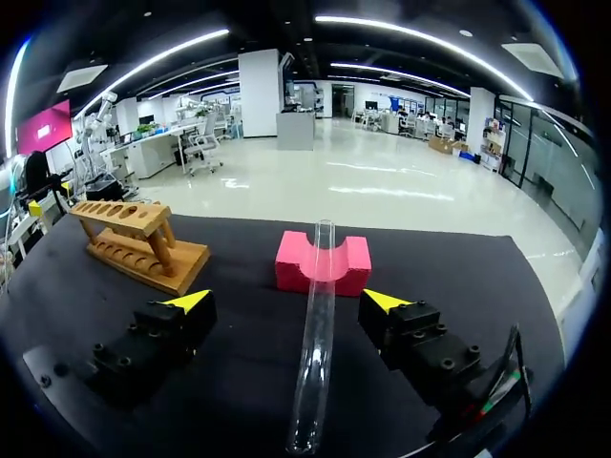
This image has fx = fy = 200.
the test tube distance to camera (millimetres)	128
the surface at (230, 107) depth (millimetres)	4714
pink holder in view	Yes.
